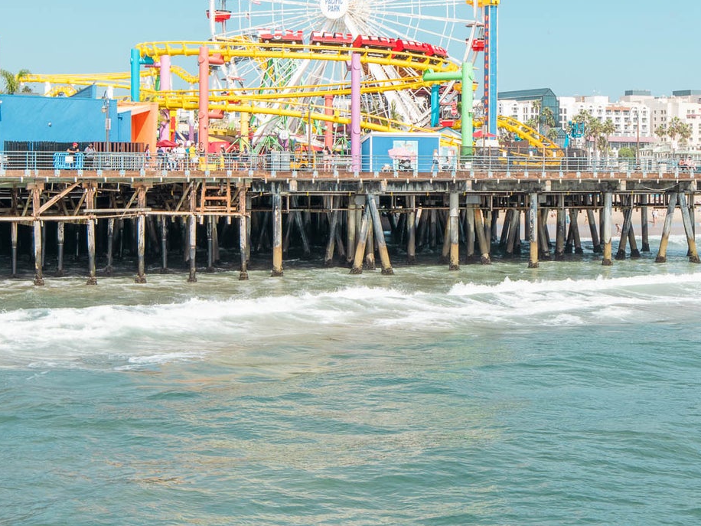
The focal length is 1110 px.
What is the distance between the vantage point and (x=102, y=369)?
2360 cm

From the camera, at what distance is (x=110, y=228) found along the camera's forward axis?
1614 inches

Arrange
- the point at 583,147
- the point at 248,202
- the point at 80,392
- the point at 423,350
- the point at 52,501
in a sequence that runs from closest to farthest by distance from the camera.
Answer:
the point at 52,501, the point at 80,392, the point at 423,350, the point at 248,202, the point at 583,147

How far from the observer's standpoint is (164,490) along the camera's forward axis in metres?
15.6

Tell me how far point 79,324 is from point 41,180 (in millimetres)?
8279

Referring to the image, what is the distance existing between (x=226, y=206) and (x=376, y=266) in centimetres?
660

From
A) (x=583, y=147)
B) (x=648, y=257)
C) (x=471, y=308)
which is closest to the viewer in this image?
(x=471, y=308)

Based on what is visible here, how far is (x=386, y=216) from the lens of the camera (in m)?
53.6

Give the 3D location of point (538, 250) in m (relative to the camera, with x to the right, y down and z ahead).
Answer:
(7.56, -0.46, 44.40)

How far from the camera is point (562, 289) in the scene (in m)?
36.3

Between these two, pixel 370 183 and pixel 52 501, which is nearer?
pixel 52 501

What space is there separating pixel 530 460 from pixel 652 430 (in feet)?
8.93

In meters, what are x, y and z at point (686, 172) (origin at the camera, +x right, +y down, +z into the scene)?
(13.82, -3.66, 44.46)

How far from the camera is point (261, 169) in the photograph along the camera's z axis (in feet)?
149

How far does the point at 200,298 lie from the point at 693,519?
21303mm

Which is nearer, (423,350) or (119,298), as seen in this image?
(423,350)

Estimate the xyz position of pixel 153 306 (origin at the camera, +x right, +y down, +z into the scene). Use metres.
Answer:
(-5.27, 1.13, 31.57)

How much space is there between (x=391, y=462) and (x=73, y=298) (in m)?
19.1

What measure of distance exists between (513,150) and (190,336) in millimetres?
30893

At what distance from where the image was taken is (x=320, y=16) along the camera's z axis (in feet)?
187

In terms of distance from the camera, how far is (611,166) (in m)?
45.2

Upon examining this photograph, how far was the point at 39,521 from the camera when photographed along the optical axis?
14.6 m
